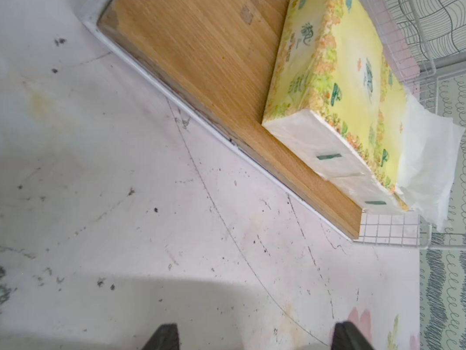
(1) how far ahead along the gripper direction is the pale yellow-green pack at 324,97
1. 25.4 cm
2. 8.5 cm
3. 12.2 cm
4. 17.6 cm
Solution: 3
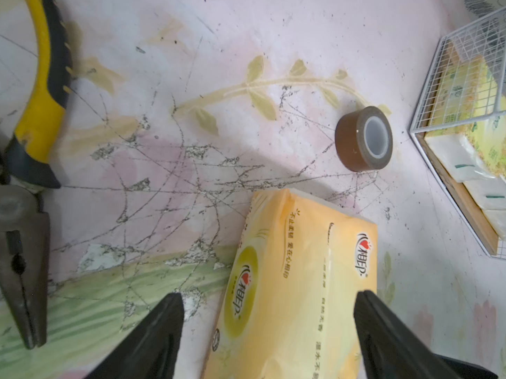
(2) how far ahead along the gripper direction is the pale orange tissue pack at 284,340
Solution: 0.7 cm
